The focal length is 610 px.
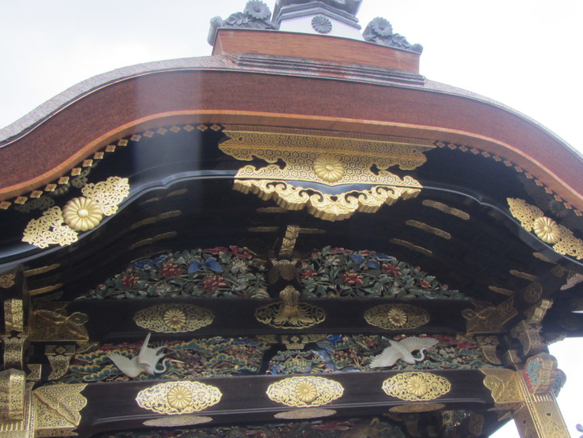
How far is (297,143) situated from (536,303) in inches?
104

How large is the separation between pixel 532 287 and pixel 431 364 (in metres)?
1.13

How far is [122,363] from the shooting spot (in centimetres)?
479

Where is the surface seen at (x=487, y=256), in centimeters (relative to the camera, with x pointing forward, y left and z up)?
(530, -171, -33)

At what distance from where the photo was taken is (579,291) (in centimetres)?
550

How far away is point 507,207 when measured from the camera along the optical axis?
15.8ft

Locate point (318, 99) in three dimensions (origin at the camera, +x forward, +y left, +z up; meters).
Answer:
(4.35, -0.19, 0.85)

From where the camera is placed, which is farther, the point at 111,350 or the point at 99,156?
the point at 111,350

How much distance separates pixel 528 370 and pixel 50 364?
4099 millimetres

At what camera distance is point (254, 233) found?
4.92m

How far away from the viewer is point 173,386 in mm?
4645

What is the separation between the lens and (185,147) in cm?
427

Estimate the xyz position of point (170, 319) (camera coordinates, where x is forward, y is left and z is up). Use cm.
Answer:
(506, 102, -84)

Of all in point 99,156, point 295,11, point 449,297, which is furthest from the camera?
point 295,11

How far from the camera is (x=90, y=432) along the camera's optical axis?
4.53 metres

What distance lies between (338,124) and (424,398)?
2.44m

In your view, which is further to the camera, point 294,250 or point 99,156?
point 294,250

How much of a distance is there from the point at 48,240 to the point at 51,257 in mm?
148

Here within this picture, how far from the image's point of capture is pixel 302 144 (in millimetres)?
4446

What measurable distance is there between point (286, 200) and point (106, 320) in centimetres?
191

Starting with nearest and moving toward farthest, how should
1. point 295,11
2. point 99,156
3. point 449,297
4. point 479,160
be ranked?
point 99,156
point 479,160
point 449,297
point 295,11

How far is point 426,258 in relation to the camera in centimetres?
547

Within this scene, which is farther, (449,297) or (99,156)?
(449,297)
